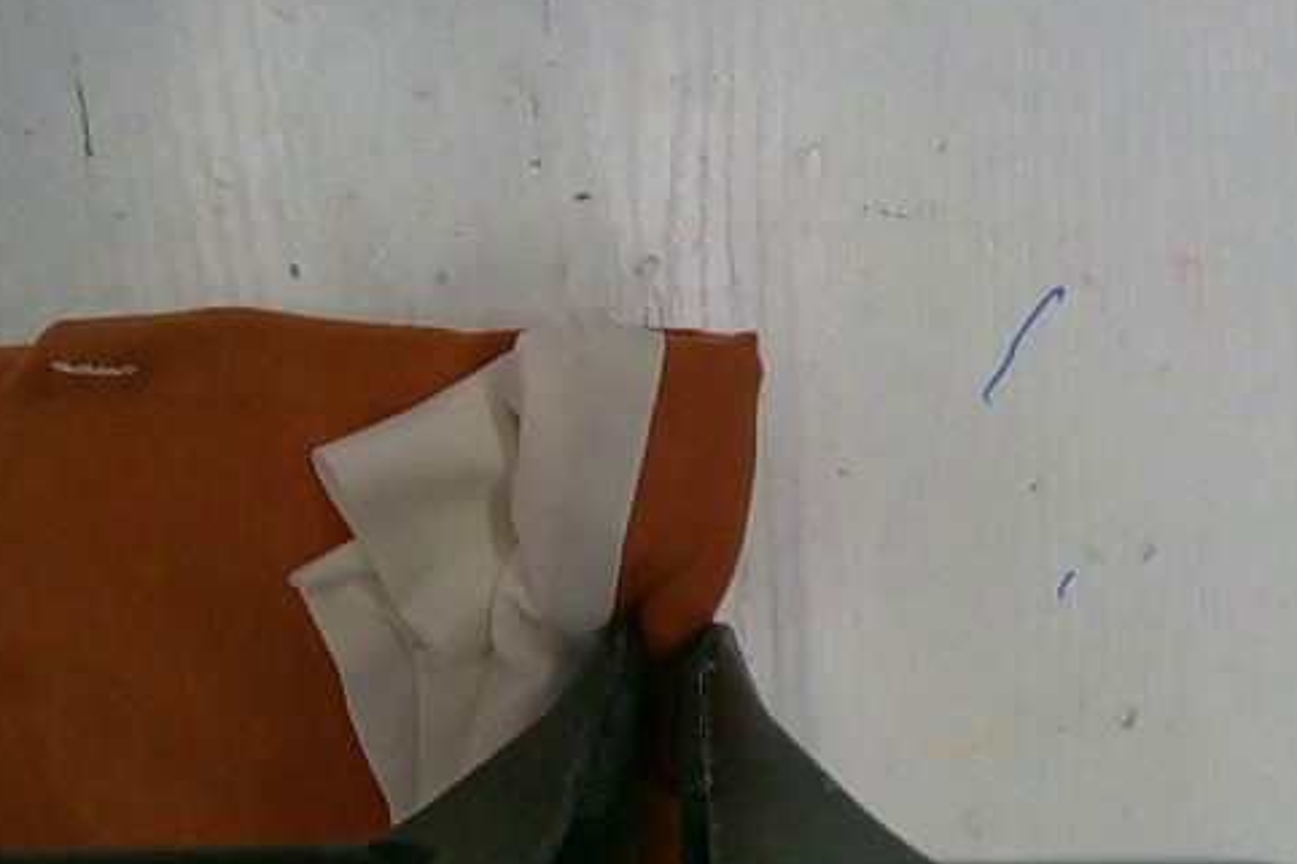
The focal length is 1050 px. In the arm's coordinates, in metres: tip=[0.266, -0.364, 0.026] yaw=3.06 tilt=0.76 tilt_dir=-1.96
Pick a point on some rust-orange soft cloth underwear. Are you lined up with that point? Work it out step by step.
Rust-orange soft cloth underwear: pixel (95, 593)
Spot straight below the gripper: (646, 608)
Gap right in the picture ≈ -0.074 m
Gap up in the picture ≈ 0.011 m
Picture right, in the arm's axes = (cos(yaw), sin(yaw)) = (cos(3.06), sin(3.06)) = (-0.997, 0.082)
Picture up, in the arm's axes = (-sin(yaw), cos(yaw)) = (-0.082, -0.997)
Move = gap right × picture right + gap up × picture up = -0.074 × (-0.997, 0.082) + 0.011 × (-0.082, -0.997) = (0.073, -0.017) m
Target = tip + move = (0.266, -0.364) + (0.073, -0.017) = (0.339, -0.381) m
Distance to move = √(0.073² + (-0.017)²) = 0.075 m
Lined up (within 0.02 m)? 0.075 ≥ 0.02, so no
